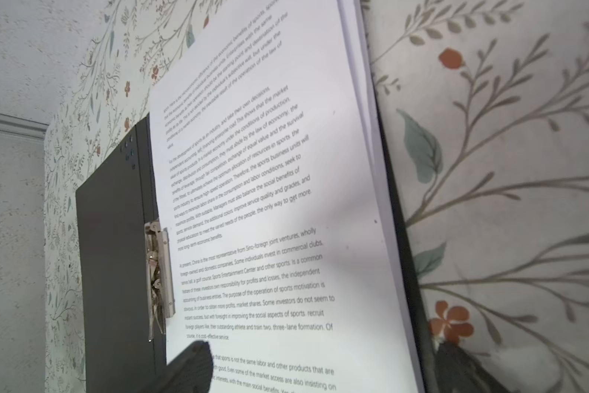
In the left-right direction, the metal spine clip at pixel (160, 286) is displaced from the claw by 14.5 cm to the left.
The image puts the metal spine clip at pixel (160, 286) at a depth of 22.1 cm.
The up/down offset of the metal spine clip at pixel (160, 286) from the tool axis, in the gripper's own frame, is 6.6 cm down.
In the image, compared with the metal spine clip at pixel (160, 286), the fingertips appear lower.
